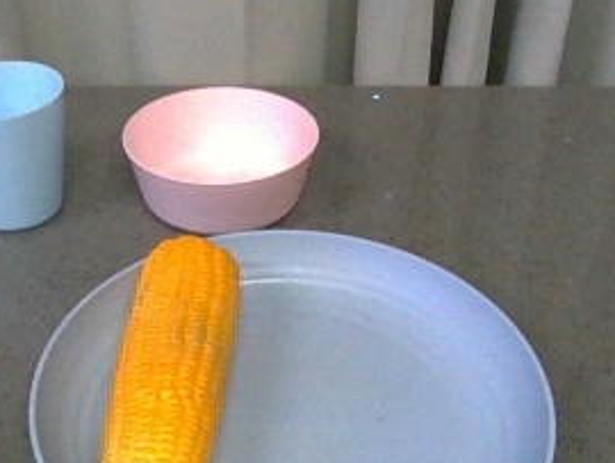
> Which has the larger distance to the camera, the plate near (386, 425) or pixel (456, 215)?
I think pixel (456, 215).
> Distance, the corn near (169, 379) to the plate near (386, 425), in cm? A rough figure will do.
~10 cm
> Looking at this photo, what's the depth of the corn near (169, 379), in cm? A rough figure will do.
Around 37 cm.
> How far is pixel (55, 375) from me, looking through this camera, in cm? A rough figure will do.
The camera is 40 cm from pixel (55, 375).
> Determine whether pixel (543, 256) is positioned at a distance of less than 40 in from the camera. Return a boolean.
true
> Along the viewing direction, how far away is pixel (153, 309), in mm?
Close to 407 mm.
